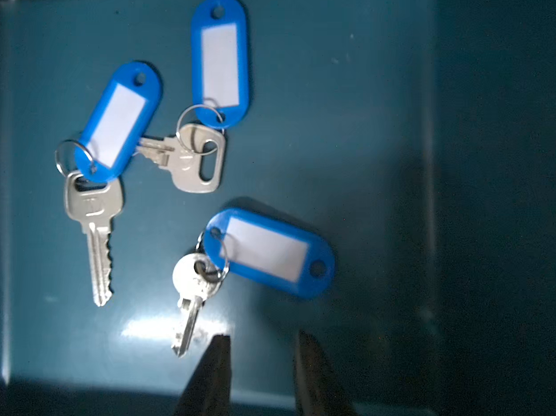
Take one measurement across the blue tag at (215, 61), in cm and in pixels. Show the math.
Real size ≈ 2.3 cm
Edge pixels: (192, 62), (247, 61)
Size in the image = √((247 - 192)² + (62 - 61)²) = 55 px
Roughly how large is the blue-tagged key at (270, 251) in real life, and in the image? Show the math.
Real size ≈ 5.1 cm
Edge pixels: (206, 229), (333, 274)
Size in the image = √((333 - 206)² + (274 - 229)²) = 135 px
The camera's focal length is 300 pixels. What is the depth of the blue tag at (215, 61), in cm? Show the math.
Depth = focal length × real size / size in the image = 300 × 2.3 / 55 = 12.5 cm
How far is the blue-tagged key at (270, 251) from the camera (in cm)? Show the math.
Depth = focal length × real size / size in the image = 300 × 5.1 / 135 = 11.3 cm
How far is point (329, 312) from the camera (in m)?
0.115
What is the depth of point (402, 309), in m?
0.111
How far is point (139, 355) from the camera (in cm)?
12.5
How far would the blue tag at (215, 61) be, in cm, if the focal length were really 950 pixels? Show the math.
Depth = focal length × real size / size in the image = 950 × 2.3 / 55 = 39.7 cm
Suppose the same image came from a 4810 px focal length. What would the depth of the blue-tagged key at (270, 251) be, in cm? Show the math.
Depth = focal length × real size / size in the image = 4810 × 5.1 / 135 = 181.7 cm
